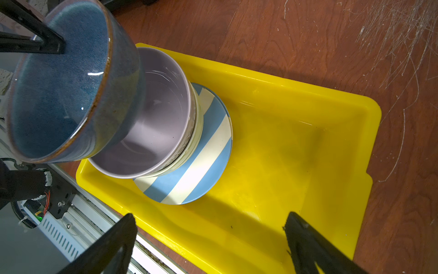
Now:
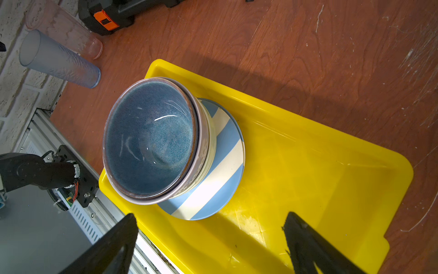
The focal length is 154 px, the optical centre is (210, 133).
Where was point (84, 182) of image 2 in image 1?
[58, 190]
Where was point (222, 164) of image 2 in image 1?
[210, 142]
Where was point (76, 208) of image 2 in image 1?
[48, 221]
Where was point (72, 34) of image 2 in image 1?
hidden
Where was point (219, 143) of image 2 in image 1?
[206, 122]
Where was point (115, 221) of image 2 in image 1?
[96, 228]
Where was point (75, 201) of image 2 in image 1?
[46, 214]
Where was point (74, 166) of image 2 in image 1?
[45, 173]
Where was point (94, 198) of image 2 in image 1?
[70, 206]
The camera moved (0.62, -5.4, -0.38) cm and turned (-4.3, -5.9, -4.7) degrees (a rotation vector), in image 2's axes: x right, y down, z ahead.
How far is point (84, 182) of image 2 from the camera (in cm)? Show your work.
Same point in image 1: (58, 190)
Lens distortion: small
Corrected for the turn = (58, 190) rotated by (4.3, 5.9, 4.7) degrees = (86, 162)
Disparity in y = 162 − 182 = -20 px
Pixels from centre = 162 − 133 = 29 px
Depth = (focal length × move down − pixels from centre × move ahead) ÷ disparity = (154 × (-5.4) − 29 × (-0.38)) ÷ (-20) = (-831.6 − (-11.02)) ÷ (-20) = -820.58 ÷ (-20) = 41.0 cm
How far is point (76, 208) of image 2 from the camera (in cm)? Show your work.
Same point in image 1: (48, 221)
Lens distortion: small, but non-square pixels can throw off triangulation
Estimated depth ≈ 42.1 cm
